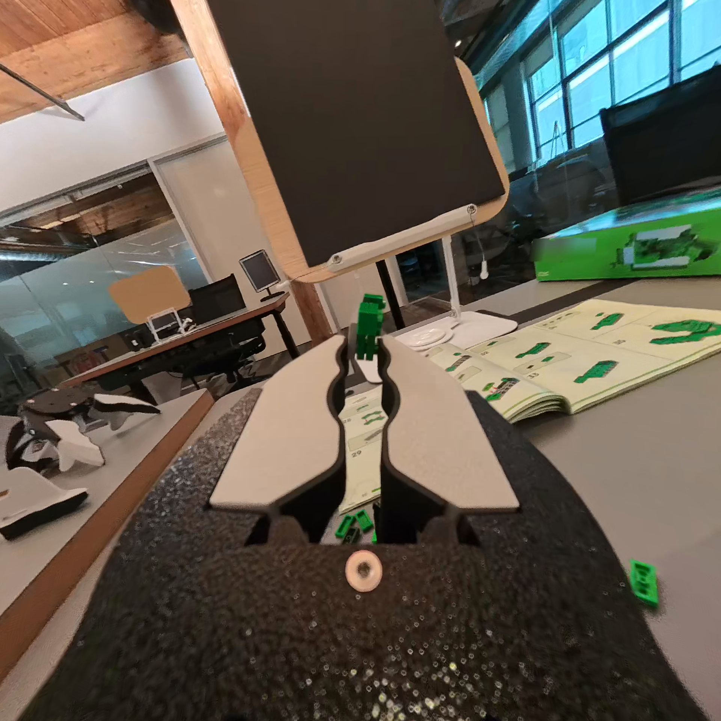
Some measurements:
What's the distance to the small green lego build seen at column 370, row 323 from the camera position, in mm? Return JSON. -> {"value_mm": 122}
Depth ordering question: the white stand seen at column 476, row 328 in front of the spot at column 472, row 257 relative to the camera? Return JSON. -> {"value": true}
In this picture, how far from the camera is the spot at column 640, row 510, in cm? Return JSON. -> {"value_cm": 15.6}
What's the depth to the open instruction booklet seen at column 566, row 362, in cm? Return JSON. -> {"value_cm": 29.6}
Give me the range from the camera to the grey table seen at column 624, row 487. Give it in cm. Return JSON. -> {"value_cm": 16.9}
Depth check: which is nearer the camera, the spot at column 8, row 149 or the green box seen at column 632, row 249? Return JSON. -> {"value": "green box seen at column 632, row 249"}
